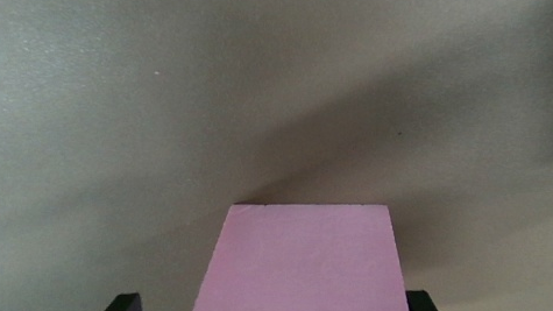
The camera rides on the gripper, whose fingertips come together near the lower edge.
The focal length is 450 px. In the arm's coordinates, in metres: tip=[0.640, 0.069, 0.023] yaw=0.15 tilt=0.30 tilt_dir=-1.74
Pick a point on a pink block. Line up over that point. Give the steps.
Pink block: at (302, 302)
Going straight down, the gripper lands at: (274, 297)
Gap right in the picture: about 0.013 m
Gap up in the picture: about 0.025 m
Picture right, in the arm's axes = (cos(yaw), sin(yaw)) = (cos(0.15), sin(0.15)) = (0.989, 0.149)
Picture up, in the arm's axes = (-sin(yaw), cos(yaw)) = (-0.149, 0.989)
Move = gap right * picture right + gap up * picture up = 0.013 * (0.989, 0.149) + 0.025 * (-0.149, 0.989) = (0.009, 0.027) m
New position = tip + move = (0.640, 0.069) + (0.009, 0.027) = (0.649, 0.096) m
Length of the move = sqrt(0.009^2 + 0.027^2) = 0.028 m
Lined up before moving (within 0.02 m)? 0.028 >= 0.02, so no
